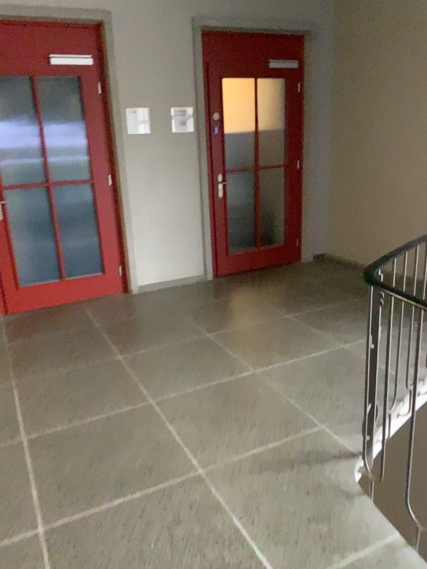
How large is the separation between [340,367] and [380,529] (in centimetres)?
133

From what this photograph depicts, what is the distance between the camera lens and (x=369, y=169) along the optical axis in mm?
4707

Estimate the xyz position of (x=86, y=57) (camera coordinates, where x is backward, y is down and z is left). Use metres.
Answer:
(-4.00, -1.87, 1.07)

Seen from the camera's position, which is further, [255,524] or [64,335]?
[64,335]

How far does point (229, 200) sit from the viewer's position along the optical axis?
16.4 feet

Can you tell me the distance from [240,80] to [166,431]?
141 inches

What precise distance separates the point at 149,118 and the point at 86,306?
1.82 meters

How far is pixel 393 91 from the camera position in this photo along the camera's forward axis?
14.1 feet

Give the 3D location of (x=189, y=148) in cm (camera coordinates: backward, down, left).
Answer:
(-458, -125, 23)

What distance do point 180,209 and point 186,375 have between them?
2.14 metres

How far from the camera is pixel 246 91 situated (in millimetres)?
4734

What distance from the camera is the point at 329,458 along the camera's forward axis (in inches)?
85.7

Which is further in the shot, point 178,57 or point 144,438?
point 178,57

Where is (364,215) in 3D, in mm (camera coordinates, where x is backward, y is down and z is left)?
(-4820, -639, -1551)

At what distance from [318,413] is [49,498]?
137cm

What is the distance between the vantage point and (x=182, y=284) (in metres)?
4.78

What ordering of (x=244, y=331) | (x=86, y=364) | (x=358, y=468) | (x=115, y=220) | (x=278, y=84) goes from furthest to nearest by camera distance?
(x=278, y=84) > (x=115, y=220) > (x=244, y=331) > (x=86, y=364) > (x=358, y=468)

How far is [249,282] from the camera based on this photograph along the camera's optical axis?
15.8ft

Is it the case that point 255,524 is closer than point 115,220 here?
Yes

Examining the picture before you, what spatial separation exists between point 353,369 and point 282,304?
124 cm

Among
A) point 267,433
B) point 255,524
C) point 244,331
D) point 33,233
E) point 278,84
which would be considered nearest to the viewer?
point 255,524

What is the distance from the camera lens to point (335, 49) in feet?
16.4

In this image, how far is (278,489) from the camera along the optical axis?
78.3 inches
